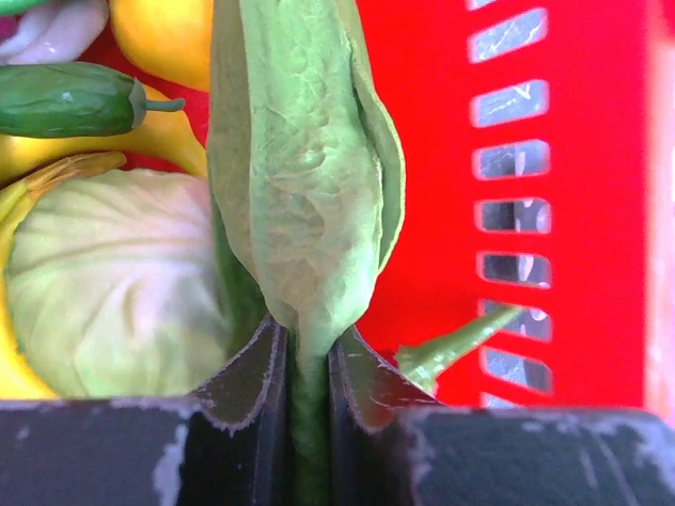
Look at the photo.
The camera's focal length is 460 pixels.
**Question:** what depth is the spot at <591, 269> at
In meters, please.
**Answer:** 0.122 meters

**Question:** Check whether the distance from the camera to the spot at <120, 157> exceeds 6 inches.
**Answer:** yes

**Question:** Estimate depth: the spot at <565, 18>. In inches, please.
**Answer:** 4.6 inches

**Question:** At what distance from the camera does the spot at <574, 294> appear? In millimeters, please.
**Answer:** 126 millimeters

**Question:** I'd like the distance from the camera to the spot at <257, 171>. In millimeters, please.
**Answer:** 120 millimeters

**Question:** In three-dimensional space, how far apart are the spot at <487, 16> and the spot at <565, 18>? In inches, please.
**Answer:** 0.9 inches

